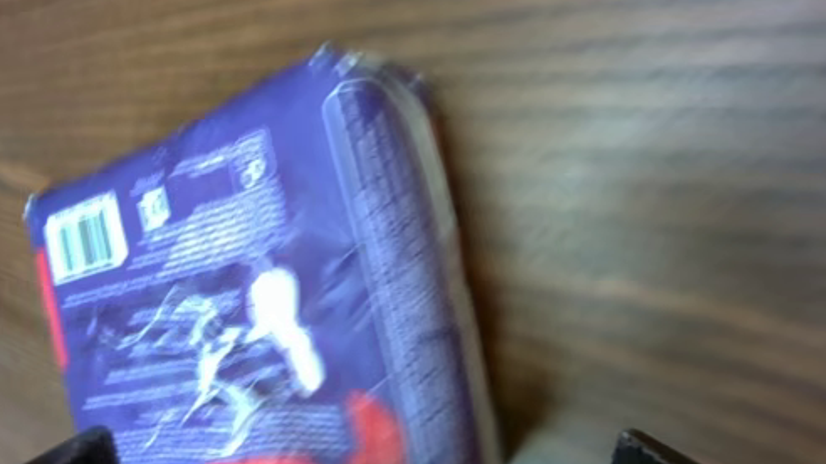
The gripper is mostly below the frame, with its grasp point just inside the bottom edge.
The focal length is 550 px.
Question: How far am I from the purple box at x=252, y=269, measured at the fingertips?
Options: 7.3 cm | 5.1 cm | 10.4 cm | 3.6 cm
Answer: 5.1 cm

